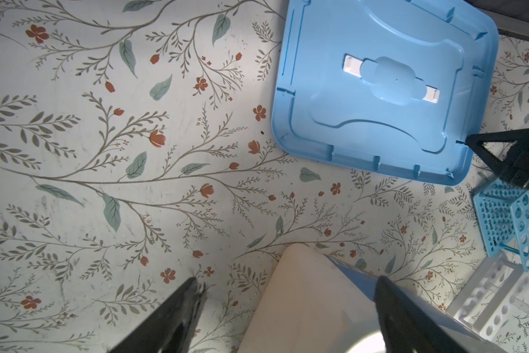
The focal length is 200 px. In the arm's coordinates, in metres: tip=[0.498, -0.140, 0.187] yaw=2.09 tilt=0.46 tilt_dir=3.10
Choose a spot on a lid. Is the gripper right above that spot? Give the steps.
Lid: pixel (386, 64)
Where the gripper would land: (250, 206)
Error right in the picture ≈ 0.188 m
Error up in the picture ≈ 0.177 m
Picture right, in the arm's axes = (cos(yaw), sin(yaw)) = (cos(2.09), sin(2.09)) = (-0.496, 0.868)
Picture up, in the arm's axes = (-sin(yaw), cos(yaw)) = (-0.868, -0.496)
Move = error right × picture right + error up × picture up = 0.188 × (-0.496, 0.868) + 0.177 × (-0.868, -0.496) = (-0.247, 0.075) m
Goal = tip + move = (0.498, -0.140) + (-0.247, 0.075) = (0.251, -0.065) m
Length of the move = √((-0.247)² + 0.075²) = 0.258 m
Lined up (within 0.02 m)? 0.258 ≥ 0.02, so no
